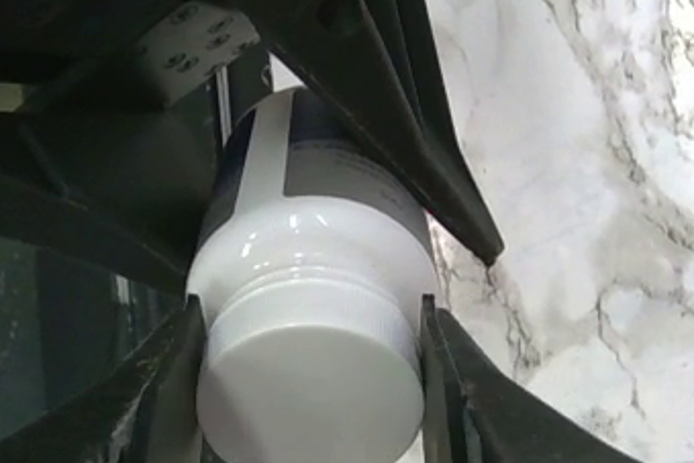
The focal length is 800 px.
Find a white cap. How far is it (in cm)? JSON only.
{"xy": [311, 386], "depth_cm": 13.2}
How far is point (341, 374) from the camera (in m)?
0.131
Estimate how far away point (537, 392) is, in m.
0.362
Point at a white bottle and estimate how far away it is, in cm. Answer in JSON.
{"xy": [311, 280], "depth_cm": 13.5}
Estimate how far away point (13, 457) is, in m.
0.080
